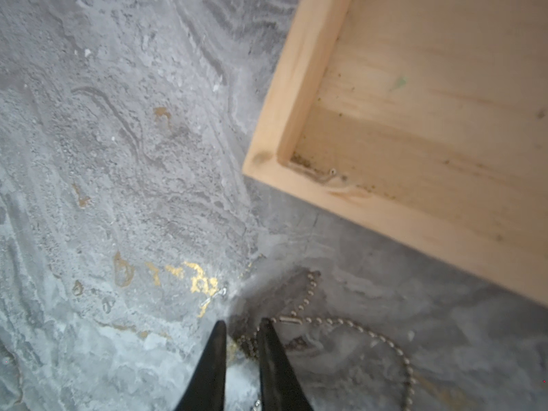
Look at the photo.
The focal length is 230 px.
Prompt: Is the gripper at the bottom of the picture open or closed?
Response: The two dark fingers are slightly apart, so the gripper appears to be partly open.

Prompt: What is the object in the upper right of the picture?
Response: It is a light-coloured wooden tray or shallow box with raised edges.

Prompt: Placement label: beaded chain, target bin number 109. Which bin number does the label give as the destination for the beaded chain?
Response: The label gives bin number 109 as the destination.

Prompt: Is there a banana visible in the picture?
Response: No, there is no banana visible in the picture.

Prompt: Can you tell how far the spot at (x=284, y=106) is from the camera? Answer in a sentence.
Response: The depth of the spot at (x=284, y=106) is 0.056 metres.

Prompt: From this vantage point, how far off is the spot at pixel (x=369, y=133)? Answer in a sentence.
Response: From the lens, the spot at pixel (x=369, y=133) is about 0.083 metres away.

